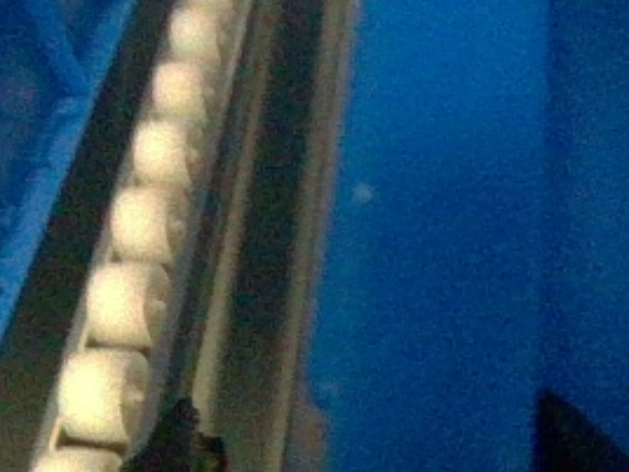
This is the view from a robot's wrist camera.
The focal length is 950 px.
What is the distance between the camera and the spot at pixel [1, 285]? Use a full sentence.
From where the picture was taken, the spot at pixel [1, 285] is about 31.8 cm away.

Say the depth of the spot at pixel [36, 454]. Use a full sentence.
The z-distance from the camera to the spot at pixel [36, 454] is 30.9 cm.

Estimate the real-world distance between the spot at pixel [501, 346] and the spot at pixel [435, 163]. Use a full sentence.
The real-world distance between the spot at pixel [501, 346] and the spot at pixel [435, 163] is approximately 1.6 cm.

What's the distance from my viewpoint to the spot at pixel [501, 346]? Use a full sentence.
From the viewpoint of this photo, the spot at pixel [501, 346] is 7.9 cm away.

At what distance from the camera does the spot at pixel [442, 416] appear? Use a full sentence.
The spot at pixel [442, 416] has a depth from the camera of 7.8 cm.

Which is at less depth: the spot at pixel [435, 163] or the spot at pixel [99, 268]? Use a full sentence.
Of the spot at pixel [435, 163] and the spot at pixel [99, 268], the lower depth value goes to the spot at pixel [435, 163].

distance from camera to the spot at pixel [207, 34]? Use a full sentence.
The distance from the camera to the spot at pixel [207, 34] is 41.9 cm.

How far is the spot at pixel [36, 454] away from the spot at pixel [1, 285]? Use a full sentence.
distance from the spot at pixel [36, 454] to the spot at pixel [1, 285] is roughly 5.7 cm

